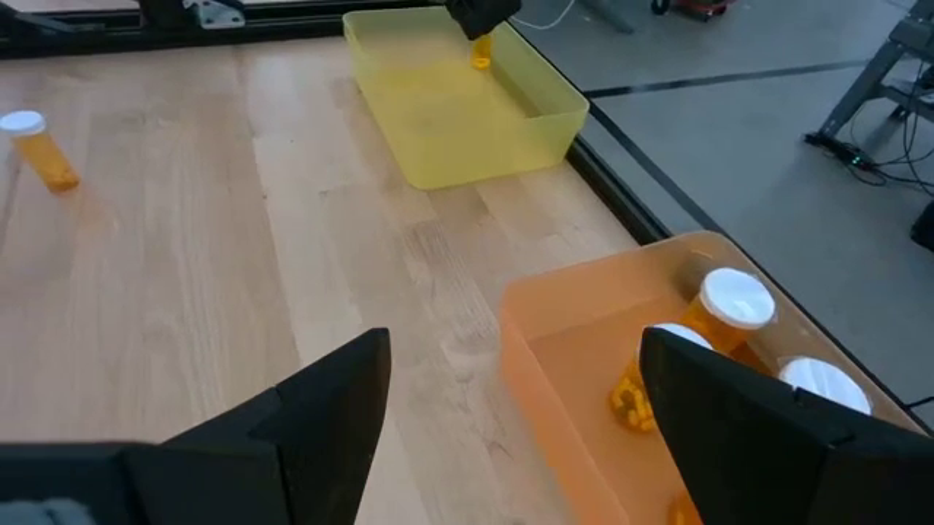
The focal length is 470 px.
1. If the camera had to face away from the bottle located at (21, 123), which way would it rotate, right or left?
right
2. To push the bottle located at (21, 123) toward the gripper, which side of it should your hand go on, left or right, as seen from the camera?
left
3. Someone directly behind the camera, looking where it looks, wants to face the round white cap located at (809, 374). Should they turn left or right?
right
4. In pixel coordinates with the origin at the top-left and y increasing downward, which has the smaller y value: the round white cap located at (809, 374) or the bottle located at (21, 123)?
the bottle
